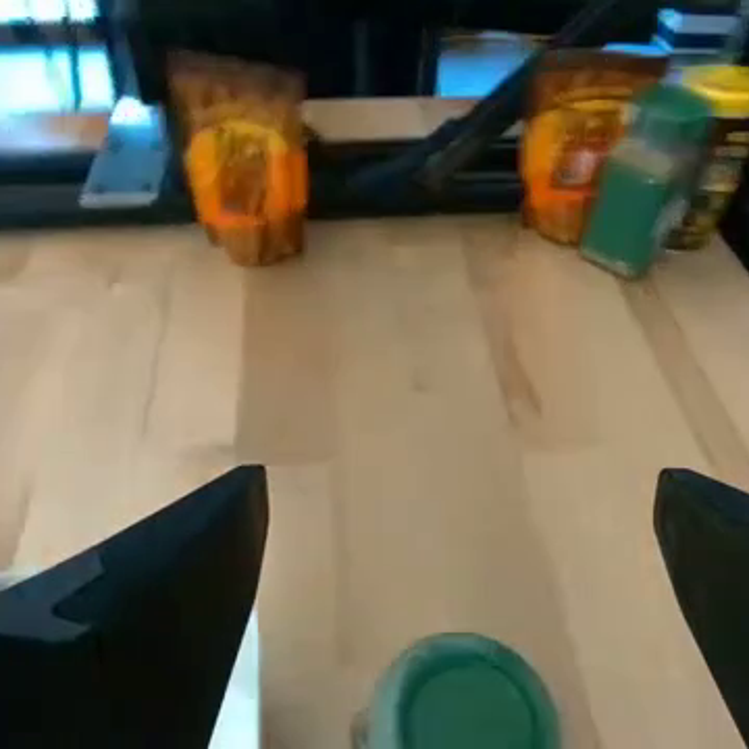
> Filling the blank in 'the green lid located at 460,695 is to the ___ of the brown packet located at 238,96', which word makes it true, left or right?
right
> Which direction, right or left from the camera's perspective, does the green lid located at 460,695 travel if someone pushes it directly toward the brown packet located at 238,96?
left
> Towing the green lid located at 460,695 and the brown packet located at 238,96 away from the lens together, is the green lid located at 460,695 the trailing one?
yes
> Treating the image as a 2D array with row 0 at the bottom, is the green lid located at 460,695 in a lower-numbered row than the brown packet located at 238,96?
yes
